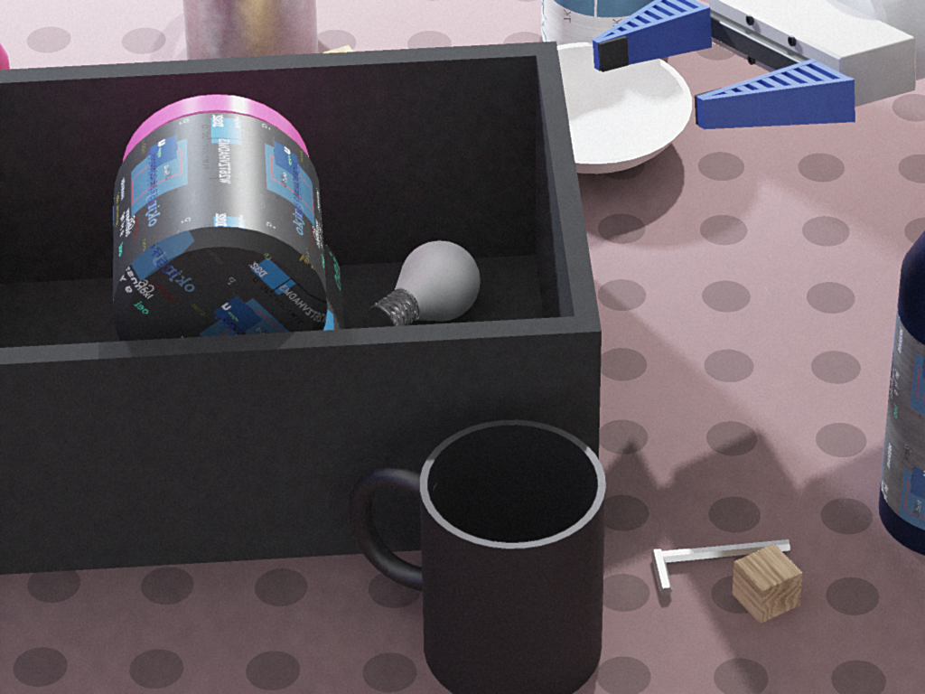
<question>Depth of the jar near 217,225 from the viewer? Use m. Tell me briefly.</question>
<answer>Estimated at 1.44 metres.</answer>
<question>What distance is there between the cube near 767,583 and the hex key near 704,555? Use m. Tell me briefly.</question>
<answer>I'd say 0.04 metres.</answer>
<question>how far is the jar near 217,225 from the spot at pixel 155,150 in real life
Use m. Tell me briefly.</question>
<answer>Best guess: 0.07 metres.</answer>
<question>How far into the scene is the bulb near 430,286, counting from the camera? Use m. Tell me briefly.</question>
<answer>Depth: 1.60 metres.</answer>
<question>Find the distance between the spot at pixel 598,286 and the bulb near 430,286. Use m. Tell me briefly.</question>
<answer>roughly 0.09 metres</answer>
